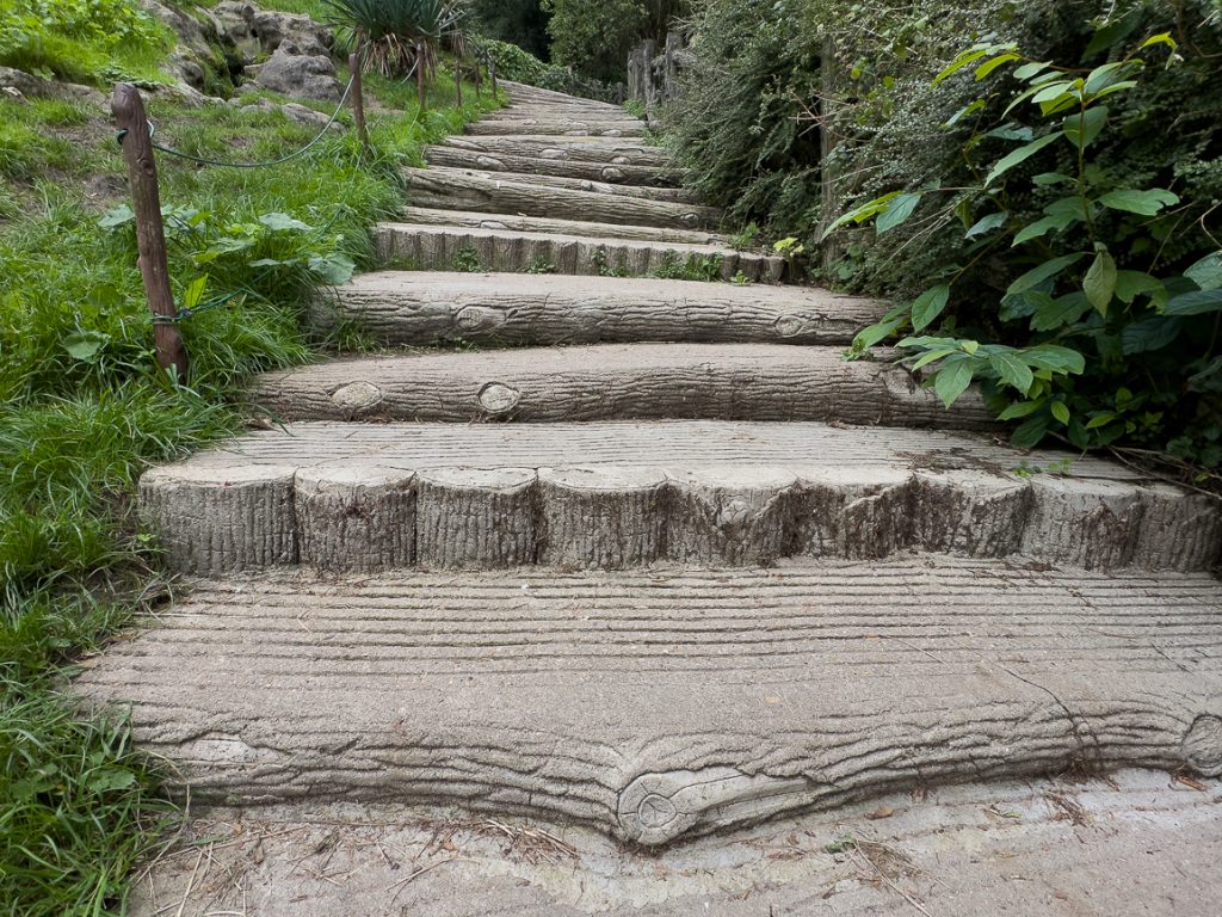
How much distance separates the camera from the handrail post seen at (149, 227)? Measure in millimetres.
around 1206 mm
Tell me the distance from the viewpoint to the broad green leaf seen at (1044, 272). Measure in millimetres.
around 1173 mm
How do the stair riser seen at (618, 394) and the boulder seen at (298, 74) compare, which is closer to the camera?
the stair riser
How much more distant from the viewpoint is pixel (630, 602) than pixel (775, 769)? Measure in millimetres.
around 217 mm
